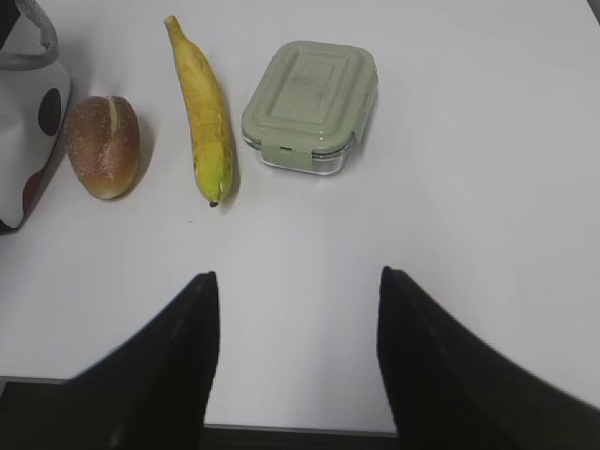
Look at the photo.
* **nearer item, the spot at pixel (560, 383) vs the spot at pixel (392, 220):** The spot at pixel (560, 383).
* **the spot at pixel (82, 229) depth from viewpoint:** 427 millimeters.
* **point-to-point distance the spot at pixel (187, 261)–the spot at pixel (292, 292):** 97 millimeters.
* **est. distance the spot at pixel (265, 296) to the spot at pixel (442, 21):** 410 millimeters.
